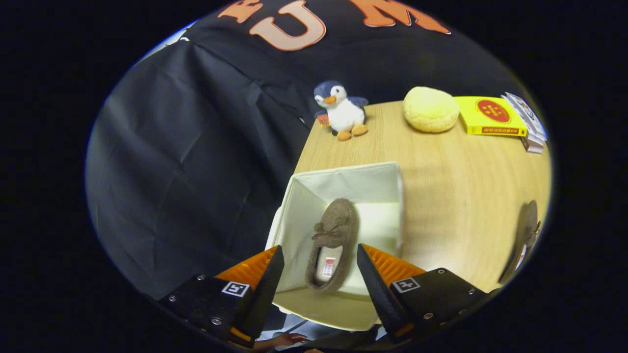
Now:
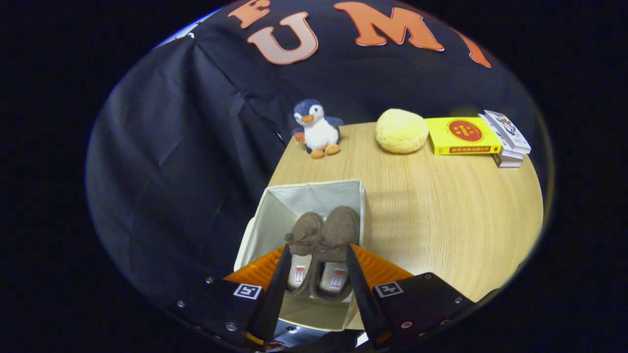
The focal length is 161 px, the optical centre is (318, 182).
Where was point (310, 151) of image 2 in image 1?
[336, 133]
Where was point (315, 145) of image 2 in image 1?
[340, 127]
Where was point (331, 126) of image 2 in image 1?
[356, 106]
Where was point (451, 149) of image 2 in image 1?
[483, 129]
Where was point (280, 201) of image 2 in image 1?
[308, 188]
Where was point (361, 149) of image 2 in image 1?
[390, 129]
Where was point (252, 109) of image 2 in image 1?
[270, 97]
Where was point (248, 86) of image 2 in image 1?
[262, 75]
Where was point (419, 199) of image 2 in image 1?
[455, 183]
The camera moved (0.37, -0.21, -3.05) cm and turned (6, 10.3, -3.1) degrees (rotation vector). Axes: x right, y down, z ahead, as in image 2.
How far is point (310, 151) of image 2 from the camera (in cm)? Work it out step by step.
Match in image 1: (336, 133)
Lens distortion: too large to triangulate
Depth ≈ 59.3 cm
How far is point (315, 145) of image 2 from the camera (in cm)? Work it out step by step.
Match in image 1: (340, 127)
Lens distortion: too large to triangulate
Depth ≈ 54.9 cm
